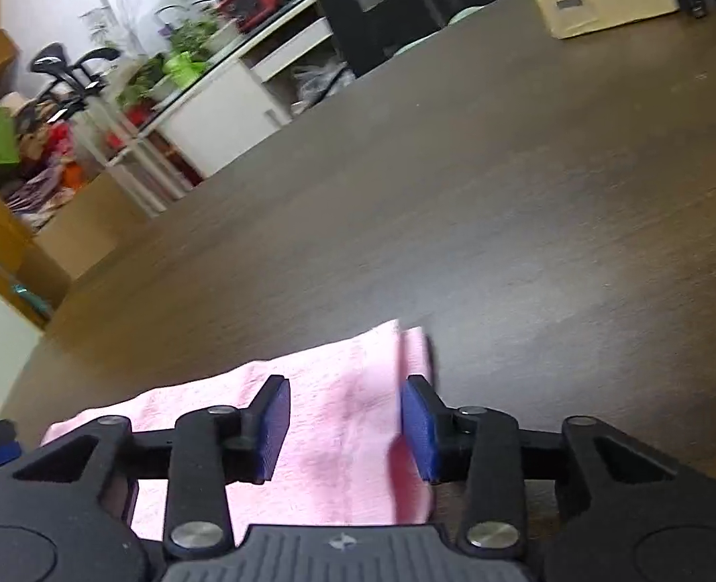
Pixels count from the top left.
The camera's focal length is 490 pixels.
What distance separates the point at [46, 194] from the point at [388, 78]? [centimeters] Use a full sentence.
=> The straight-line distance between the point at [46, 194] and the point at [388, 78] is 186.8 cm.
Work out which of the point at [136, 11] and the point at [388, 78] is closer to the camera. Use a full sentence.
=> Of the point at [136, 11] and the point at [388, 78], nearest the camera position is the point at [388, 78].
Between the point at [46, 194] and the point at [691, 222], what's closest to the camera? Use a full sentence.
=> Of the point at [46, 194] and the point at [691, 222], the one in front from the camera's view is the point at [691, 222].
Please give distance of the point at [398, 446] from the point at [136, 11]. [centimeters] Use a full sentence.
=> Taking depth into account, the point at [398, 446] and the point at [136, 11] are 205.8 cm apart.
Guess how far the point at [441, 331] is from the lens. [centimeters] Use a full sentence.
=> The camera sees the point at [441, 331] at a depth of 19.1 cm.
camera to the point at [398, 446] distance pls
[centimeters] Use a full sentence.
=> The point at [398, 446] has a depth from the camera of 15.8 cm.
